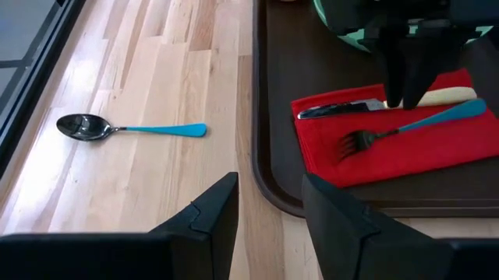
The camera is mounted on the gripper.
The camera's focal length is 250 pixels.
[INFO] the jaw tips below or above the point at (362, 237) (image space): above
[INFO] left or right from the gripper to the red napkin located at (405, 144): right
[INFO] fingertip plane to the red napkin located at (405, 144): 17 centimeters
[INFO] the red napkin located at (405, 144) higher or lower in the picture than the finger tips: higher
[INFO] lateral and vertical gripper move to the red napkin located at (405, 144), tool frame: right: 17 centimeters / down: 4 centimeters
